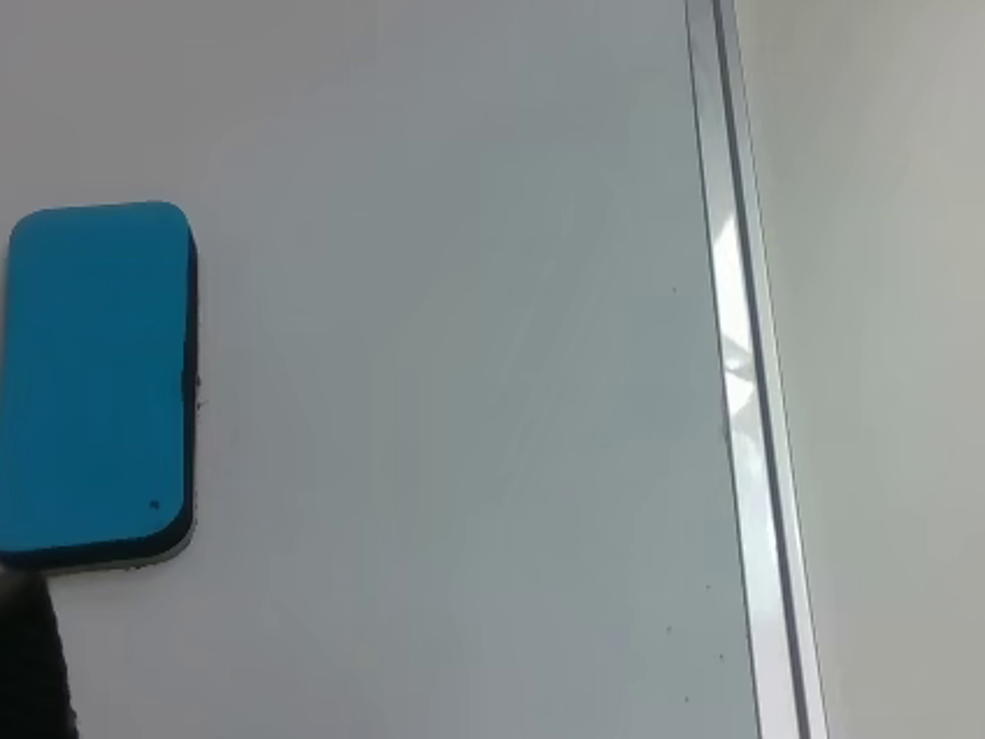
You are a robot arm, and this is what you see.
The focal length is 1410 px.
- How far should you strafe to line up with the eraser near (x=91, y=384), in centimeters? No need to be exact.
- Left 16 centimeters
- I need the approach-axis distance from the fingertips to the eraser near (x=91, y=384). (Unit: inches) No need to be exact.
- ~12 inches
